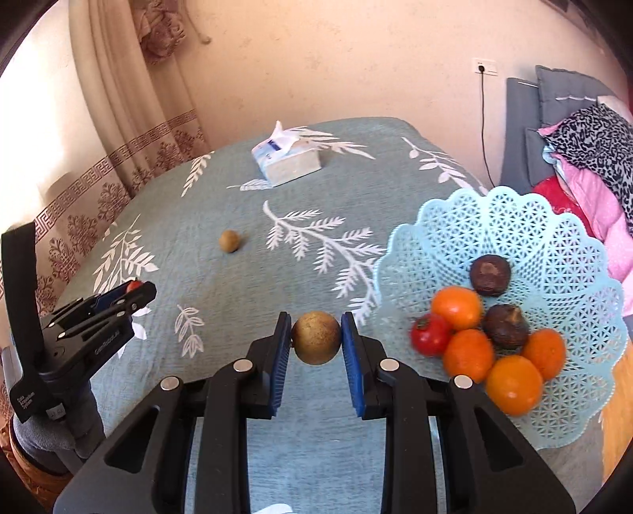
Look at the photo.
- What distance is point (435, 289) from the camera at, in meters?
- approximately 0.185 meters
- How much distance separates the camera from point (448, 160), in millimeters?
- approximately 335 millimeters
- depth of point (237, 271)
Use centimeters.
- approximately 26.7 centimeters
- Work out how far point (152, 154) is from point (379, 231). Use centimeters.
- approximately 88.7 centimeters
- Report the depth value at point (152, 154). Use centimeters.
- approximately 70.5 centimeters
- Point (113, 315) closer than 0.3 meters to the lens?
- yes
